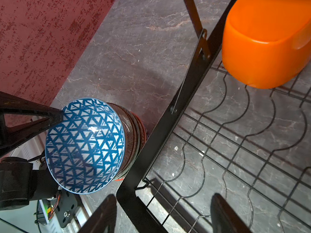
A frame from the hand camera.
Quick one: lateral offset from the jaws to the blue triangle-patterned bowl at x=85, y=145?
It's 12.1 centimetres to the left.

Figure out the distance from the fingertips to the orange bowl at x=271, y=33.
roughly 19.2 centimetres

What is the forward (approach-axis) distance from the jaw tips to the blue triangle-patterned bowl at x=85, y=145?
It's 13.7 centimetres.

